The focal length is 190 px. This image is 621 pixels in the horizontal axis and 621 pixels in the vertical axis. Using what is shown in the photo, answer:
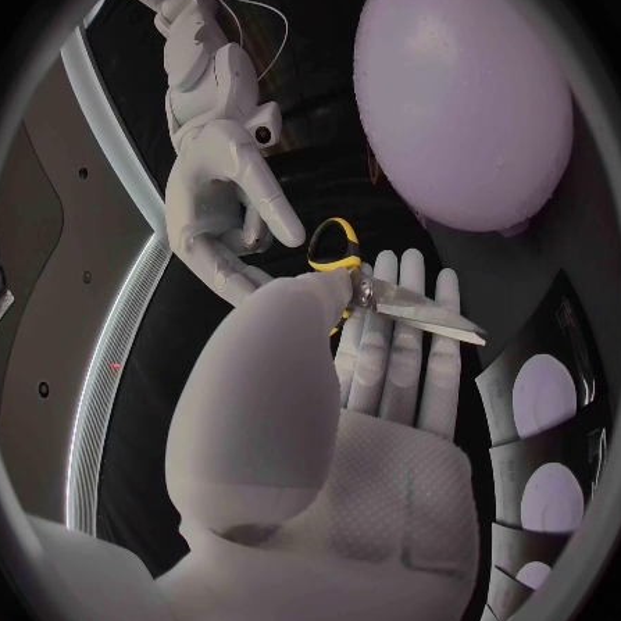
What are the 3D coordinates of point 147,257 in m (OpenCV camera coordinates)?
(-1.278, -0.343, 1.131)

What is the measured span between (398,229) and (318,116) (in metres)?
0.697

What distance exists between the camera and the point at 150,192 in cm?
107.1

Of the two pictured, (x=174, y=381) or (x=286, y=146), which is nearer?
(x=174, y=381)

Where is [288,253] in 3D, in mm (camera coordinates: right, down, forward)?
(-107, -221, 886)

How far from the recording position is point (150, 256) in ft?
3.782

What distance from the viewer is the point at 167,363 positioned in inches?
31.77

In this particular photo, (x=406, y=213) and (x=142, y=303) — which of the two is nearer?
(x=406, y=213)

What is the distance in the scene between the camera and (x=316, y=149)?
100.6 centimetres

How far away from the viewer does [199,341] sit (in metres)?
0.812

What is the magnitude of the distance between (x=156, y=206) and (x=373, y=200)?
1.618 m

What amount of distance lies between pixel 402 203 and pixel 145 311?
178.2cm

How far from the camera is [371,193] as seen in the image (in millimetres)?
910

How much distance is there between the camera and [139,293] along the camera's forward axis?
3.481 feet

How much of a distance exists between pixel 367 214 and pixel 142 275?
5.205 feet

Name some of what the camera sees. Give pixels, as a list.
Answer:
- scissors [389,300]

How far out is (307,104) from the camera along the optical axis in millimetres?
821
